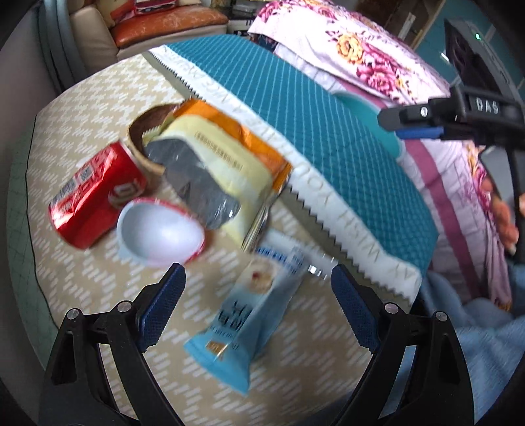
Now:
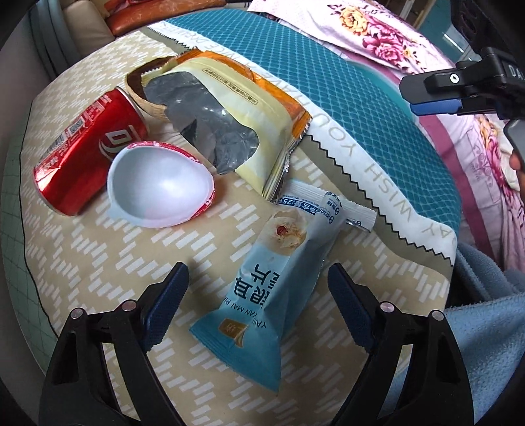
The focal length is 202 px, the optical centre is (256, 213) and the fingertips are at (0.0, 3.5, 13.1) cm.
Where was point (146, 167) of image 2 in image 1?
[149, 218]
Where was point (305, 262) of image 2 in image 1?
[272, 302]
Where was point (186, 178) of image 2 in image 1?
[181, 230]
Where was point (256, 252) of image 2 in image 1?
[235, 292]
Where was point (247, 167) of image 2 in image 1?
[231, 224]
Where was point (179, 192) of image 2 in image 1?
[176, 240]
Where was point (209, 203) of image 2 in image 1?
[200, 251]
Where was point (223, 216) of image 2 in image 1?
[211, 260]
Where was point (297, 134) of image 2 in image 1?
[278, 186]
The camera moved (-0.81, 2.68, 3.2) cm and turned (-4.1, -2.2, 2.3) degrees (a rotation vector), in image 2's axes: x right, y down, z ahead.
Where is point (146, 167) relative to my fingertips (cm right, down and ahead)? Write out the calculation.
Match in image 1: (149, 218)
Lens distortion: too large to triangulate
Depth ≈ 11.3 cm
Right of the camera ≈ -7.0 cm
Down from the camera ≈ -2.9 cm
From the fingertips = (right, down, depth) - fingertips = (-7.0, -2.9, 11.3) - (0.0, 3.5, 13.1) = (-7.0, -6.4, -1.8) cm
Between the fingers? no
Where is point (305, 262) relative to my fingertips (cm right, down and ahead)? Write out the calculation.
Match in image 1: (272, 302)
Lens distortion: small
With the camera's turn undone = (272, 302) rotated by (4.1, 2.2, -2.3) degrees = (282, 285)
Shift in x = 282 - 305 = -23 px
Pixels from centre = 282 - 256 = 26 px
Depth = (focal length * move right - pixels from centre * move ahead) / shift = (202 * (-0.81) - 26 * 3.2) / (-23) = (-163.62 - 83.2) / (-23) = -246.82 / (-23) = 10.7 cm
Right of the camera = (x - centre x) * depth / focal length = (305 - 256) * 10.7 / 202 = 2.6 cm
Down from the camera = (y - centre y) * depth / focal length = (262 - 213) * 10.7 / 202 = 2.6 cm
From the fingertips = (right, down, depth) - fingertips = (2.6, 2.6, 10.7) - (0.0, 3.5, 13.1) = (2.6, -0.9, -2.4) cm
Between the fingers? maybe
